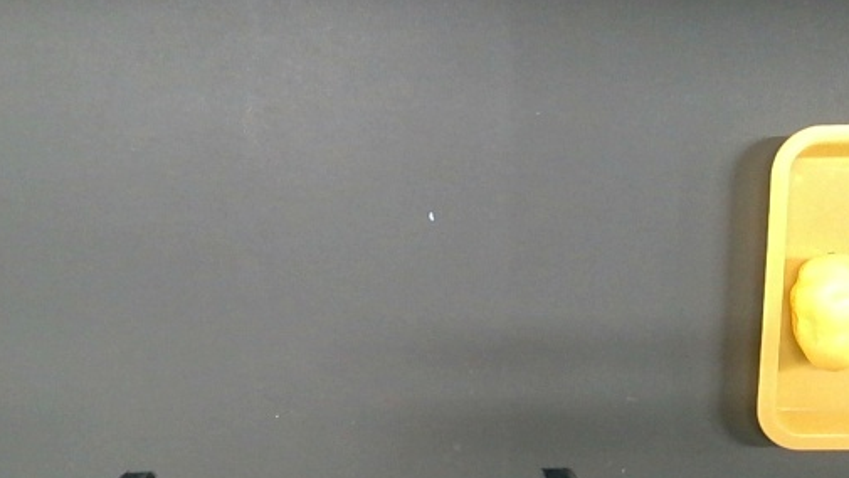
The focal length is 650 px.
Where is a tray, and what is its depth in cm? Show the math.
Location: (790, 419)
Endpoints: (840, 127), (840, 450)
Apparent size = 450 − 127 = 323 px
Real size ≈ 26.3 cm
Distance = focal length × real size / apparent size = 650 × 26.3 / 323 = 52.9 cm
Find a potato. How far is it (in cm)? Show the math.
Location: (836, 308)
Endpoints: (837, 253), (837, 369)
Apparent size = 369 − 253 = 116 px
Real size ≈ 9.1 cm
Distance = focal length × real size / apparent size = 650 × 9.1 / 116 = 51.0 cm
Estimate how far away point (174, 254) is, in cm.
55.8
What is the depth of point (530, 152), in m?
0.538
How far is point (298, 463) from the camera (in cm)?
57.7
